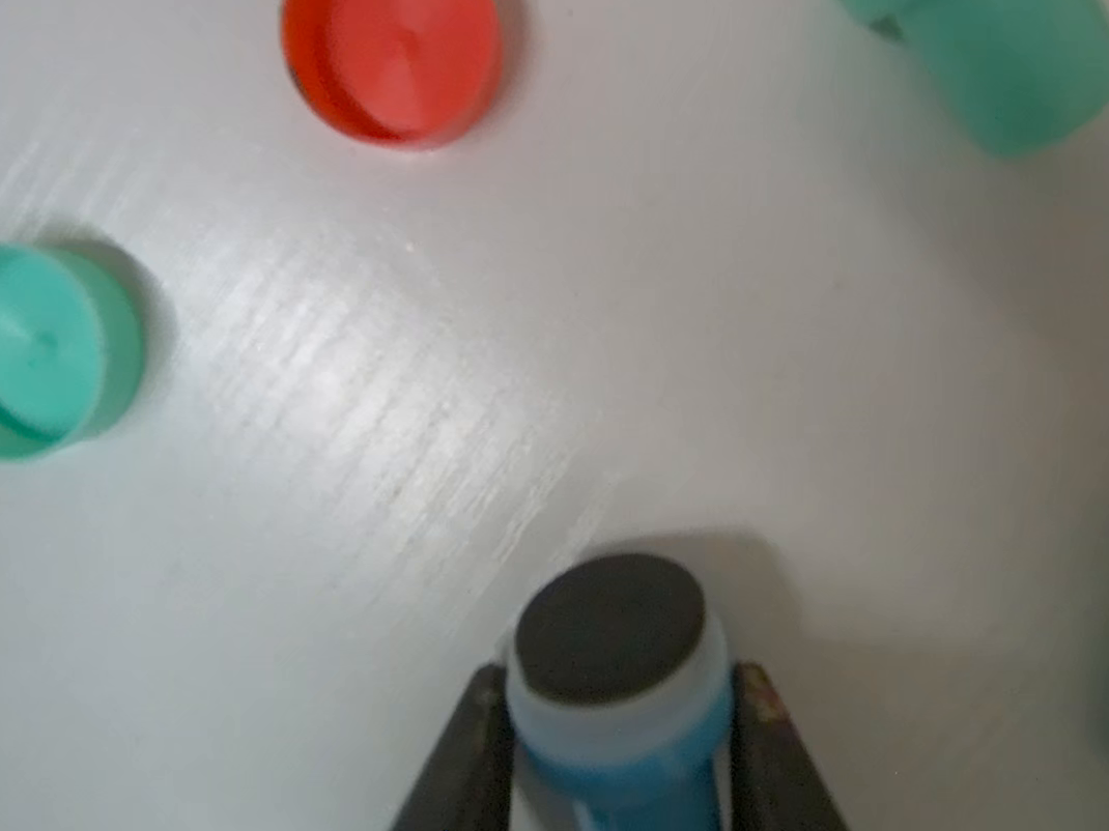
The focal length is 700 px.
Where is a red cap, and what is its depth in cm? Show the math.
Position in the image: (388, 8)
Opposite edges: (282, 29), (499, 29)
Size in the image = 499 - 282 = 217 px
Real size ≈ 2.7 cm
Distance from the camera = focal length · real size / size in the image = 700 · 2.7 / 217 = 8.7 cm
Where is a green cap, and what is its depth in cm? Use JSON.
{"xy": [21, 341], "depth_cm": 9.6}
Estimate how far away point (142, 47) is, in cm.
9.5
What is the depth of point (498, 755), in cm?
8.4
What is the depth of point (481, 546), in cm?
10.0
